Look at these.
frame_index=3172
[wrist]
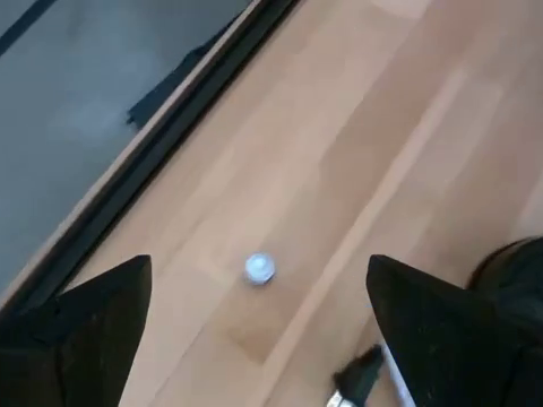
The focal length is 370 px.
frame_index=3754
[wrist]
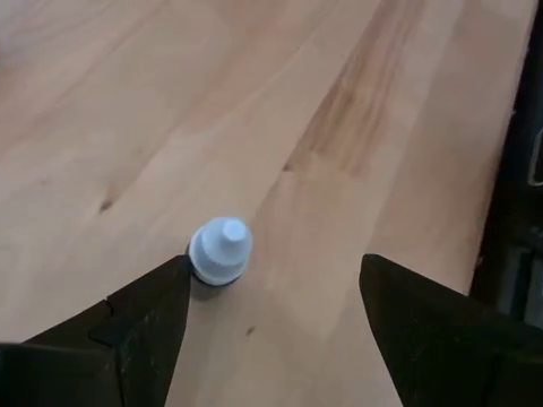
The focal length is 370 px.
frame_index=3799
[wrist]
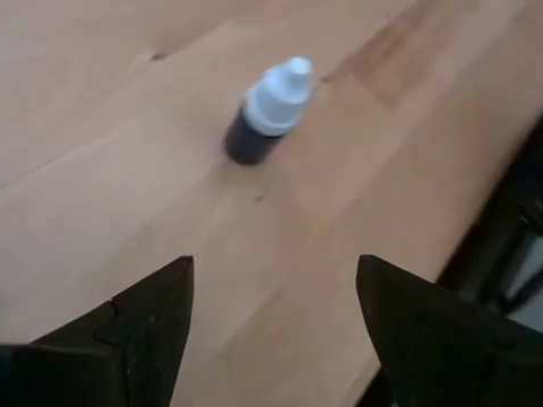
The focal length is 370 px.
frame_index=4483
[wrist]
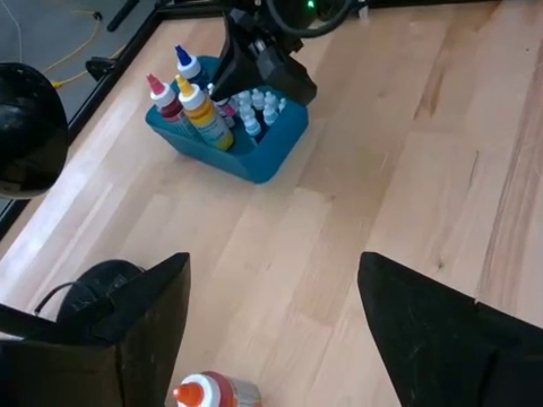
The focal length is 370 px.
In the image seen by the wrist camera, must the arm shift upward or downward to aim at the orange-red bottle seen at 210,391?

Down

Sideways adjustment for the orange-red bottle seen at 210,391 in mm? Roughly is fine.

Left: 24 mm

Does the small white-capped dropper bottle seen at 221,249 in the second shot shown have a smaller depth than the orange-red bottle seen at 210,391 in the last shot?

Yes

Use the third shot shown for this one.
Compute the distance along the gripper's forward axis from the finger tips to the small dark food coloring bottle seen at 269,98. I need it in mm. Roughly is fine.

16 mm

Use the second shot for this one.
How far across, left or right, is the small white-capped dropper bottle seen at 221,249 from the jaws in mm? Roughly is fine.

Left: 13 mm

